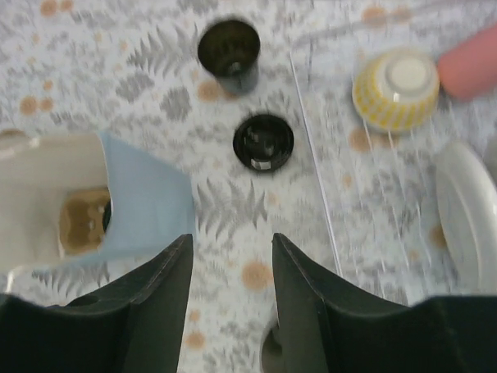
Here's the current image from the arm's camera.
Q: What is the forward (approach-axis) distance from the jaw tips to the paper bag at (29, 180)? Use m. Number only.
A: 0.202
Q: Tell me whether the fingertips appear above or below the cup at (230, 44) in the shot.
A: below
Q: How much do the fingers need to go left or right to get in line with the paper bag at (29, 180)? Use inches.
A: 10.4 left
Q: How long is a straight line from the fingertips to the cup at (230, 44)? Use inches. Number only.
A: 15.8
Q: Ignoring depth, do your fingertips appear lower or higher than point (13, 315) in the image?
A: higher
